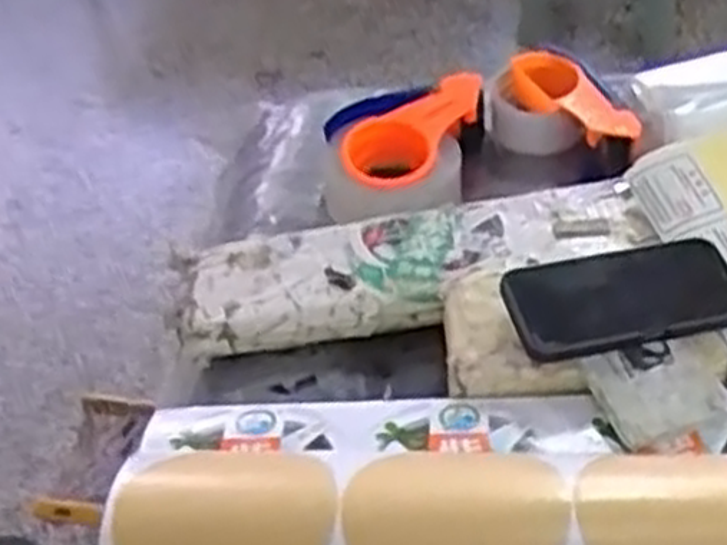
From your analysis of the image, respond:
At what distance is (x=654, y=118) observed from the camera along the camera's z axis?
3.063 feet

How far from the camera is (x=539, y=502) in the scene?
64.4cm

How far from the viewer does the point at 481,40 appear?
2571mm

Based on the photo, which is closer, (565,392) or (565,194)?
(565,392)

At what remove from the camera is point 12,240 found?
2.145 meters

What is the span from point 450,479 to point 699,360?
0.193 m

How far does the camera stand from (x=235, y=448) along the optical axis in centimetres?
73.5

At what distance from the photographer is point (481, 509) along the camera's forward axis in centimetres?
65.1

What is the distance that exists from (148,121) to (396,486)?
1.736 metres

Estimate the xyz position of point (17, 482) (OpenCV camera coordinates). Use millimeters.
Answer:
(-525, 320, 1715)

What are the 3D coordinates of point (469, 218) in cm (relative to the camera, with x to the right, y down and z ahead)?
(8.5, -4.3, 87.3)

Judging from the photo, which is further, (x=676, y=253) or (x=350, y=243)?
(x=350, y=243)

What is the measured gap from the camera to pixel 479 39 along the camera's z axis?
257.7 cm

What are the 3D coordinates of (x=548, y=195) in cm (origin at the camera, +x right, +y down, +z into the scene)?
(14.8, -6.1, 86.6)

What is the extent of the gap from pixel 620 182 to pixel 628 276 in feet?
0.414

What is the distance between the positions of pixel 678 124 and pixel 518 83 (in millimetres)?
156

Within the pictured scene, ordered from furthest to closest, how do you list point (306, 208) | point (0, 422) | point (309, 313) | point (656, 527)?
point (0, 422), point (306, 208), point (309, 313), point (656, 527)

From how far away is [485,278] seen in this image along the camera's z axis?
0.798 m

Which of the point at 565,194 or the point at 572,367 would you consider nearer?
the point at 572,367

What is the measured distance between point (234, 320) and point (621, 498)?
332 millimetres

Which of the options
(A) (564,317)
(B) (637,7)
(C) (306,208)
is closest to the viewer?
(A) (564,317)

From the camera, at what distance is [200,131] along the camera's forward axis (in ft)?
7.279

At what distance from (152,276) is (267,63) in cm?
67.7
